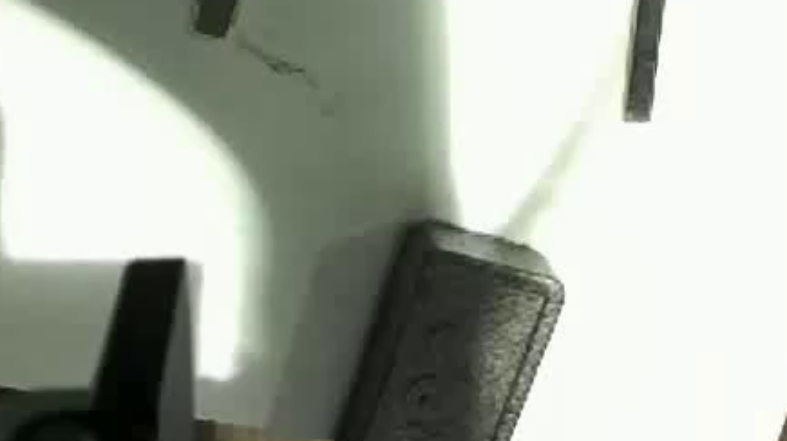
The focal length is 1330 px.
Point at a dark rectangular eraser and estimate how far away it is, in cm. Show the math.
Position in the image: (469, 306)
Edges: (359, 371), (513, 429)
Size in the image = sqrt((513 - 359)^2 + (429 - 371)^2) = 165 px
Actual size ≈ 5.5 cm
Depth = focal length * actual size / size in the image = 1330 * 5.5 / 165 = 44.3 cm
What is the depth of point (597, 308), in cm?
46.3
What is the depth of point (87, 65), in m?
0.428
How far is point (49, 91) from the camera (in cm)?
42.9
